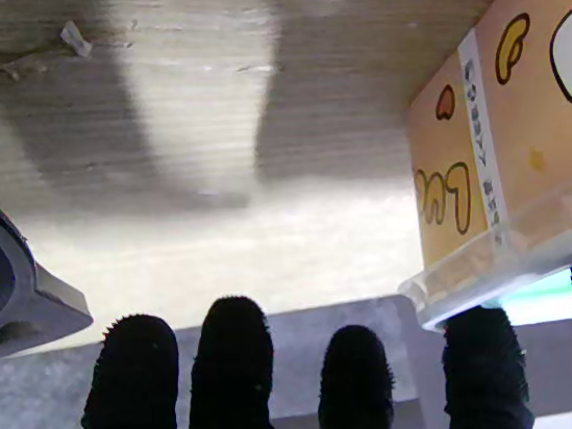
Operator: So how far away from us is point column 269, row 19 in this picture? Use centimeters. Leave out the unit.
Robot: 10.6
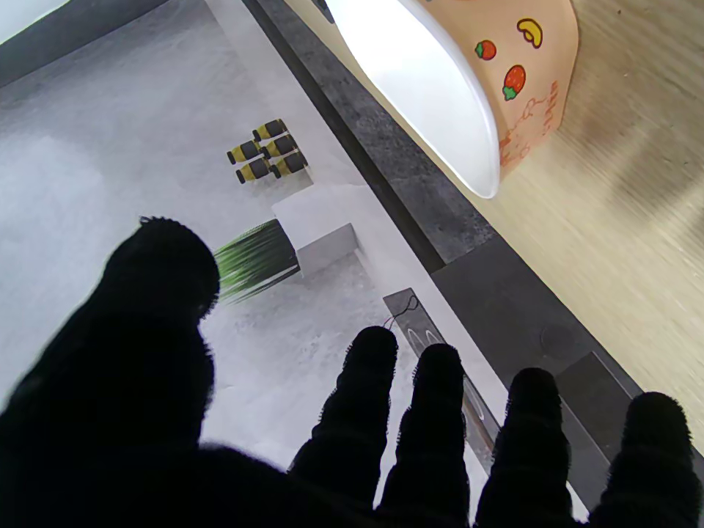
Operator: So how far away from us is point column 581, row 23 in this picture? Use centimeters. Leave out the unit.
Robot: 15.2
